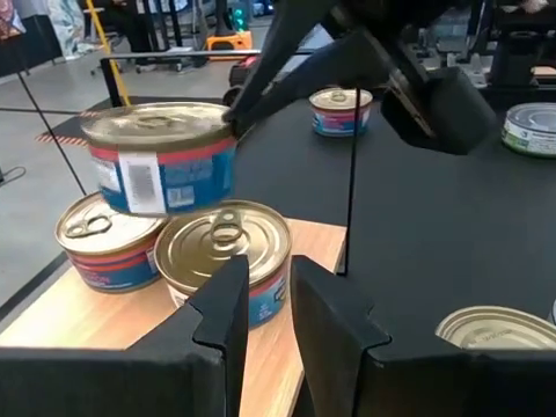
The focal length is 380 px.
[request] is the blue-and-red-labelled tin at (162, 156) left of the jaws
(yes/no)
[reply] yes
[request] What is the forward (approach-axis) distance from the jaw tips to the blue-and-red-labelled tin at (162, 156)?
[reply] 3.3 inches
